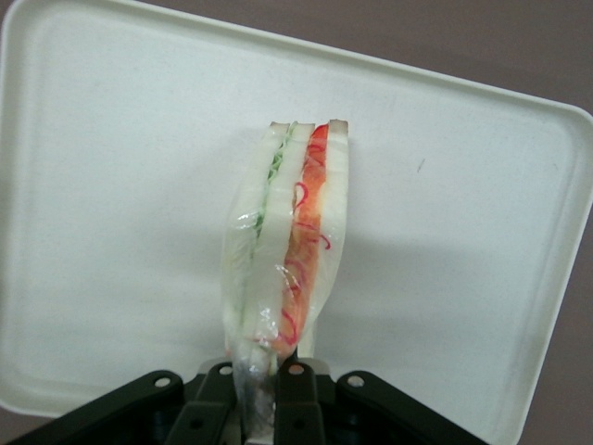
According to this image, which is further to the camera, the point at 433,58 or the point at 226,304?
the point at 433,58

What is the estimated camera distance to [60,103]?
0.22 m

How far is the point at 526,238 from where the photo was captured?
24.9cm

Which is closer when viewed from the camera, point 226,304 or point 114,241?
point 226,304

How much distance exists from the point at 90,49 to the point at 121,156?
64mm

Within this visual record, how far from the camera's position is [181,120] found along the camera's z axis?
22.4 cm

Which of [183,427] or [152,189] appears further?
[152,189]

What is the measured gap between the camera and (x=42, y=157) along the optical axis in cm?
22.1

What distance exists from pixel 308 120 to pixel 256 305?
0.465ft

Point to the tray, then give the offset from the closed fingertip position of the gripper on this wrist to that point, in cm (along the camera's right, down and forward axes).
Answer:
(120, 184), offset (-10.1, -7.9, 6.4)

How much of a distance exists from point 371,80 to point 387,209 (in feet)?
0.27

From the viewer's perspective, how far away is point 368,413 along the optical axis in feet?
0.32

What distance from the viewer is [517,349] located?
0.856 ft

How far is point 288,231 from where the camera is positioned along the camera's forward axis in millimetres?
137

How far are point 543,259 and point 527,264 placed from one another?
12 millimetres

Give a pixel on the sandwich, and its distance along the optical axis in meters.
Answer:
(285, 243), 0.135 meters

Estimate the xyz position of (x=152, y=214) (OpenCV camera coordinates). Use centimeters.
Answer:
(-9.5, -0.8, 23.1)

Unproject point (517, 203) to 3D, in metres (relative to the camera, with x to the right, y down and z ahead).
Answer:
(0.150, -0.016, 0.245)

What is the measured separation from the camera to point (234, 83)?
0.22m
